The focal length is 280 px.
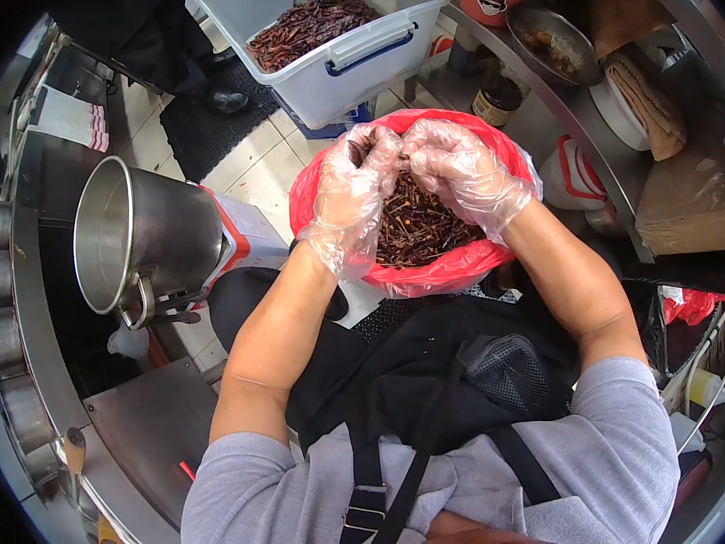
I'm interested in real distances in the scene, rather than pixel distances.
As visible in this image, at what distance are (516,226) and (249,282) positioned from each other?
1.210 feet

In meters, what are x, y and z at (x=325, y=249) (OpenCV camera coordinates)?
(-0.035, -0.021, 0.265)

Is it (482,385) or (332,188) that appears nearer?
(332,188)

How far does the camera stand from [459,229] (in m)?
0.371

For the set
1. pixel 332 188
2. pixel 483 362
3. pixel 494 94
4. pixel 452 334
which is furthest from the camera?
pixel 494 94

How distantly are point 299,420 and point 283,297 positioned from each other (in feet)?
0.689

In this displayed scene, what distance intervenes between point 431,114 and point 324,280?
244mm

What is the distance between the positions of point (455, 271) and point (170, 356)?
45.45 inches

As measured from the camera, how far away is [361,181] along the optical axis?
0.247 m

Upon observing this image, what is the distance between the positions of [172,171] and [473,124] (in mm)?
1189

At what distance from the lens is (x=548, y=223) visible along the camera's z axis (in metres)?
0.249

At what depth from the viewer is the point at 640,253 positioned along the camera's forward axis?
29.5 centimetres

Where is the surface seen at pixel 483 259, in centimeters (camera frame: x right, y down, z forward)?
(16.0, -1.7, 34.3)

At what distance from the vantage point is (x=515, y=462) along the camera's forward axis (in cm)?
16.3

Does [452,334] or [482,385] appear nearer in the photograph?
[482,385]

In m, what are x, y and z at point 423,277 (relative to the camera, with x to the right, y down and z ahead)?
(0.080, 0.007, 0.357)

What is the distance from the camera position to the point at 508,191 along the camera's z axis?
24.8 centimetres

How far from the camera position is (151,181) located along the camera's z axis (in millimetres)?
342

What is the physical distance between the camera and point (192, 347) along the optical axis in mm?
950

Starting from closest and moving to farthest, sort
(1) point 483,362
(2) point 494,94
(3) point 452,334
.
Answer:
1. (1) point 483,362
2. (3) point 452,334
3. (2) point 494,94

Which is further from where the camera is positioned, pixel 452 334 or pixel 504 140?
pixel 452 334

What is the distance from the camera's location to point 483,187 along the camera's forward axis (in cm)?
24.2

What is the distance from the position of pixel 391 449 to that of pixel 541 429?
15.2cm
